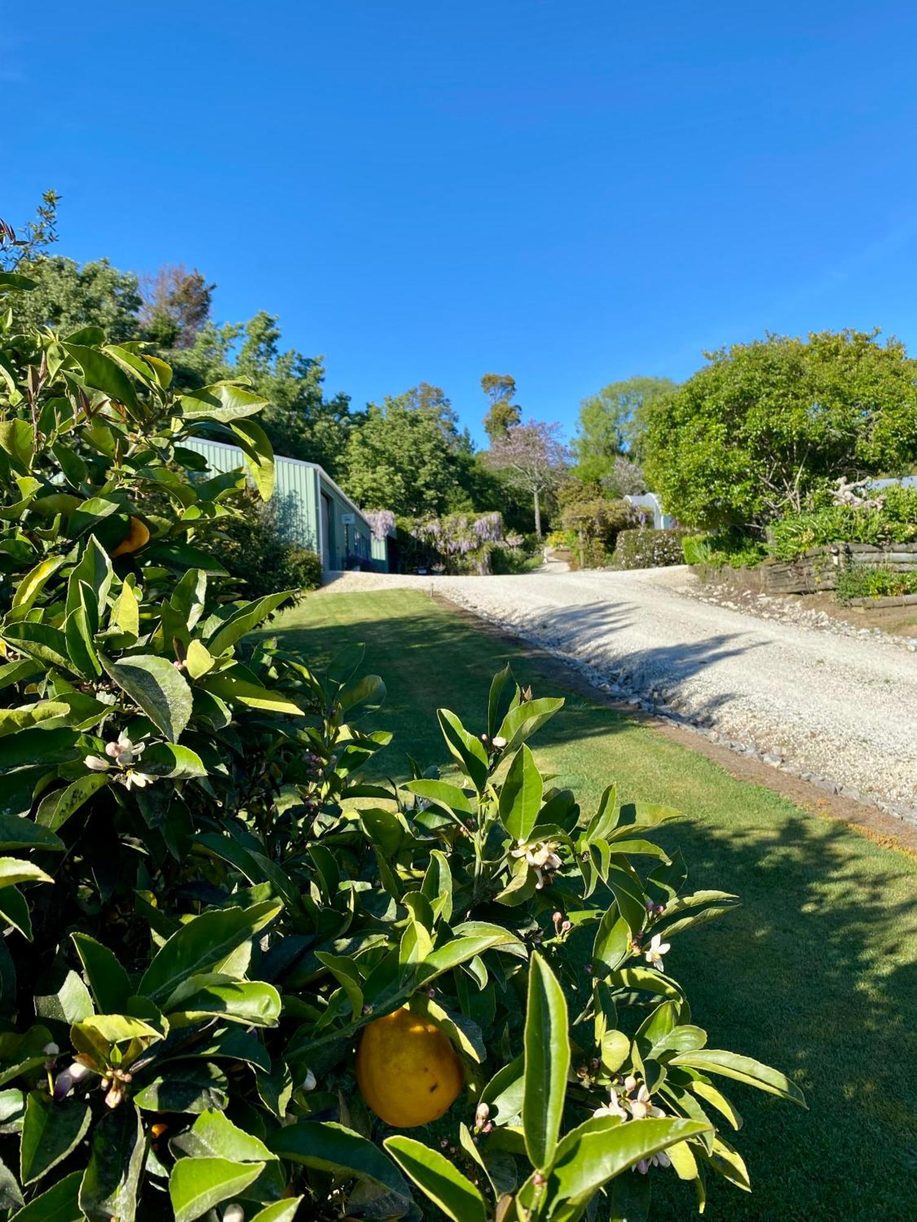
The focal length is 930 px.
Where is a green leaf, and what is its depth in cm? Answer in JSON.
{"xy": [544, 1063], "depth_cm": 50.8}
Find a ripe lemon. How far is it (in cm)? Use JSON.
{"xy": [407, 1069], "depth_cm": 53.1}
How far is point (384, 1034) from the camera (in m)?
0.53
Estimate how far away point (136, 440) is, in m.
0.59
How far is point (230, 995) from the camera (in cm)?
51.1
